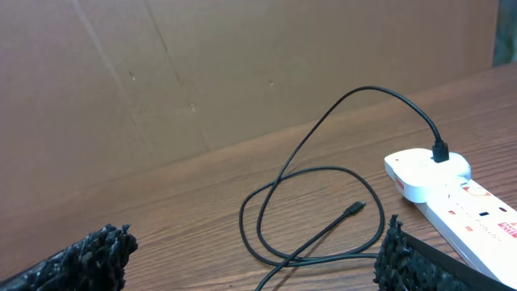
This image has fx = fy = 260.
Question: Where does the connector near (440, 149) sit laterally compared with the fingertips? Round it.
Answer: Maybe 19 cm to the right.

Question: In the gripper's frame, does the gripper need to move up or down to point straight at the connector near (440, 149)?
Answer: Shift down.

